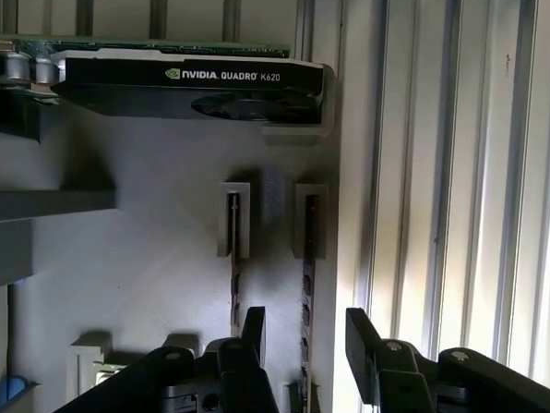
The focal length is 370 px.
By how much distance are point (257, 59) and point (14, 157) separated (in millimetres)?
151

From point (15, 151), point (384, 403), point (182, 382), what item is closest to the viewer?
point (384, 403)

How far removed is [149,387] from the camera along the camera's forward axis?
3.62 inches

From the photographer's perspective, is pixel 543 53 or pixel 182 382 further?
pixel 543 53

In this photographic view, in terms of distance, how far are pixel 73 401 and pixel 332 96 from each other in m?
0.17

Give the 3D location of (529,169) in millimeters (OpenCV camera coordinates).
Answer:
(139, -20, 196)

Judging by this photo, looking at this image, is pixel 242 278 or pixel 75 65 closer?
pixel 75 65

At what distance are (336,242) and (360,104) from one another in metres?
0.07

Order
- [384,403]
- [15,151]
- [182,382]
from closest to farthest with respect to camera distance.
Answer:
1. [384,403]
2. [182,382]
3. [15,151]

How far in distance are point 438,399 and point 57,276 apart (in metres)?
0.18

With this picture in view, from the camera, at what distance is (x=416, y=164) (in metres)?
0.20

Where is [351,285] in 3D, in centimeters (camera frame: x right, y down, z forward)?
(4.1, 4.3, 19.7)

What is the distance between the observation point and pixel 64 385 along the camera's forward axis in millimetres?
196

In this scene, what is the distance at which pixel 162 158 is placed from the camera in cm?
18.8

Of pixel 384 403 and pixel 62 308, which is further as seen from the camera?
pixel 62 308

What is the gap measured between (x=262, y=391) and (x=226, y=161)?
125 mm

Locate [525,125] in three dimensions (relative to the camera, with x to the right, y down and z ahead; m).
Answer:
(0.137, -0.044, 0.195)

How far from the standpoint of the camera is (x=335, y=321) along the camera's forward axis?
19.7 centimetres

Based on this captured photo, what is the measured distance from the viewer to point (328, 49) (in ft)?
0.63

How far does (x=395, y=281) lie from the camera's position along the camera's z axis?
198 millimetres

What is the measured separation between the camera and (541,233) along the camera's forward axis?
0.20 meters

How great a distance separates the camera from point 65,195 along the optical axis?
0.15 meters

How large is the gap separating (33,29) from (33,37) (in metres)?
0.10
